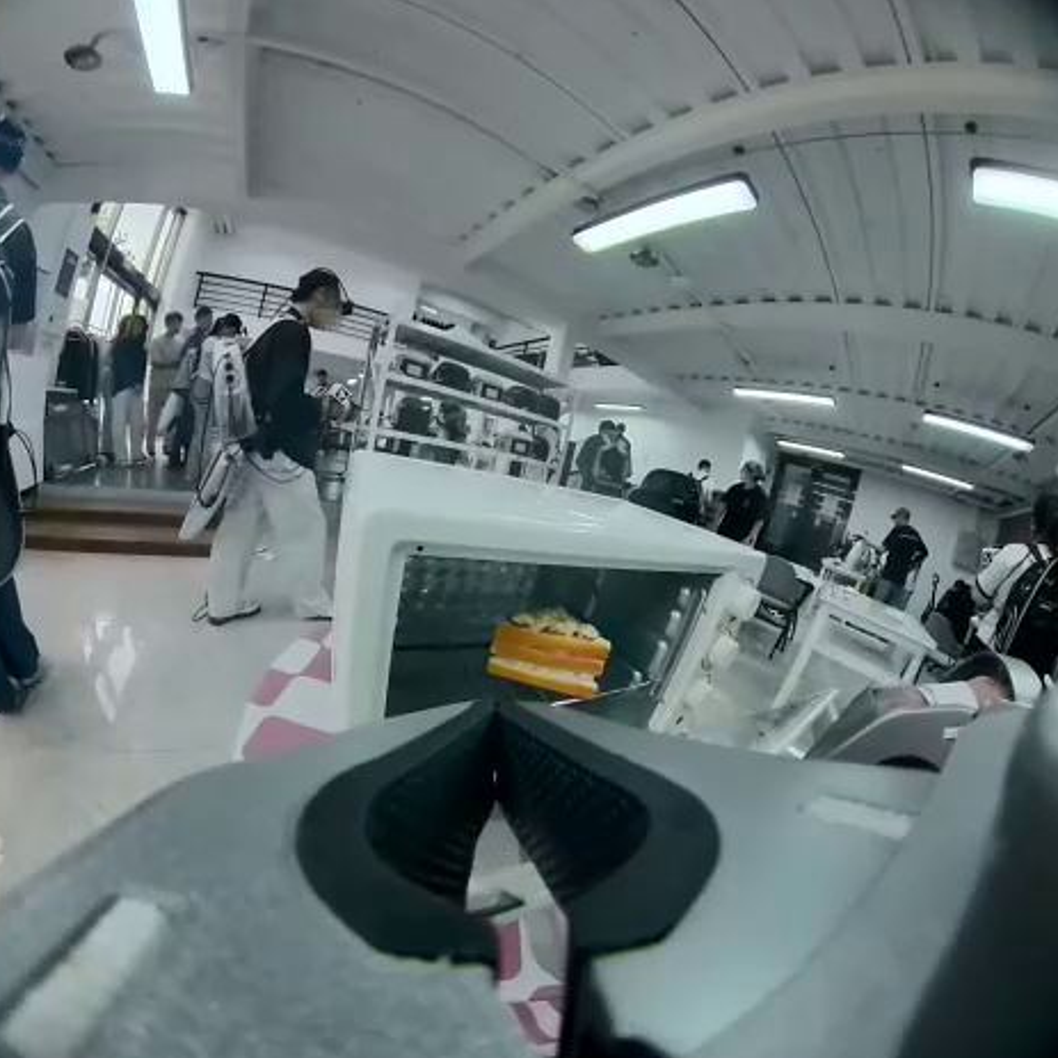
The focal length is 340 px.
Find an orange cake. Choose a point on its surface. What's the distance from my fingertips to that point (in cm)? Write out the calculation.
Where the fingertips would meet: at (510, 690), depth ≈ 11.0 cm
Orange cake: at (551, 652), depth ≈ 31.5 cm
Forward = object depth − fingertip depth = 31.5 − 11.0 = 20.5 cm
Right of the fingertips ≈ 5.4 cm
Down from the fingertips ≈ 6.2 cm
Distance = √(forward² + right² + down²) = √(20.5² + 5.4² + 6.2²) = 22.1 cm
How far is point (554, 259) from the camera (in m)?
2.579
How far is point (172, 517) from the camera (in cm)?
197.4
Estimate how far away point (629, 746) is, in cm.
7.2
